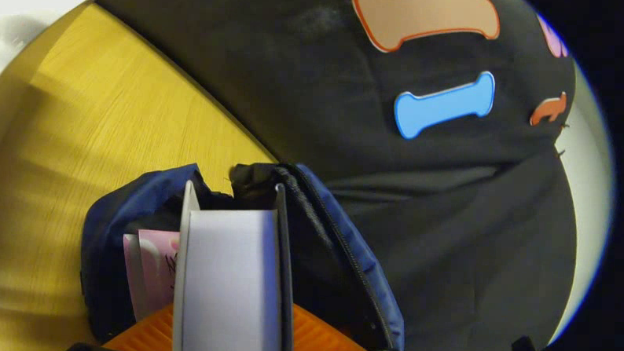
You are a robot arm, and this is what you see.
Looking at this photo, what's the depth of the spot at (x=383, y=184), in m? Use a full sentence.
Measured from the camera, the spot at (x=383, y=184) is 0.56 metres away.
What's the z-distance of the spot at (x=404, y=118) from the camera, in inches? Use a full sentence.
The spot at (x=404, y=118) lies at roughly 18 inches from the camera.
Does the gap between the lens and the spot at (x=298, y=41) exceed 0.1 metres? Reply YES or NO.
YES
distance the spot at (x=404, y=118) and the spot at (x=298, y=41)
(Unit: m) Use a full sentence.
Taking depth into account, the spot at (x=404, y=118) and the spot at (x=298, y=41) are 0.25 metres apart.
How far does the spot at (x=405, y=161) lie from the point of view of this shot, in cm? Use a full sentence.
In camera coordinates, the spot at (x=405, y=161) has a depth of 52 centimetres.
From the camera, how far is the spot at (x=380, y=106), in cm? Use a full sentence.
The distance between the lens and the spot at (x=380, y=106) is 45 centimetres.
